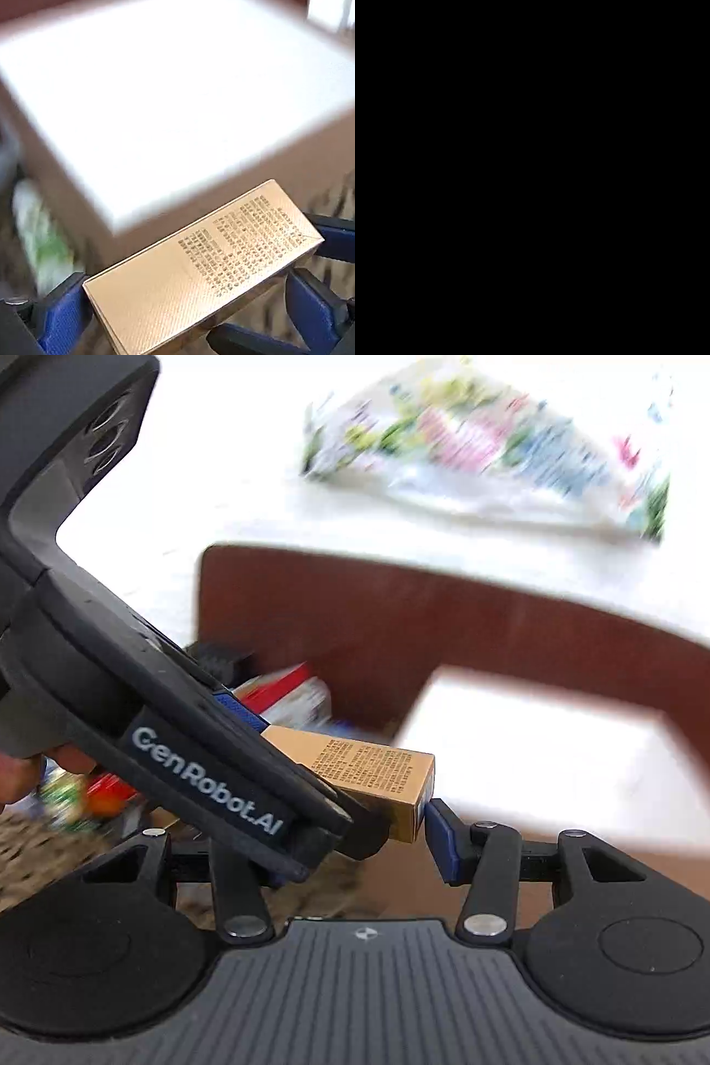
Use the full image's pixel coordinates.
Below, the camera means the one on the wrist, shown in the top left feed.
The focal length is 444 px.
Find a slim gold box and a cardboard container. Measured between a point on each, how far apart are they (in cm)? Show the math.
Slim gold box: at (200, 275), depth ~ 12.6 cm
Cardboard container: at (182, 104), depth ~ 30.7 cm
Difference in the image plane ~ 7.9 cm
Depth difference = 30.7 - 12.6 = 18.1 cm
Distance = sqrt(difference in the image plane**2 + depth difference**2) = sqrt(7.9**2 + 18.1**2) = 19.7 cm
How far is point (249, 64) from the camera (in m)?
0.36
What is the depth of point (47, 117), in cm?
28.5
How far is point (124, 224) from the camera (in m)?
0.23
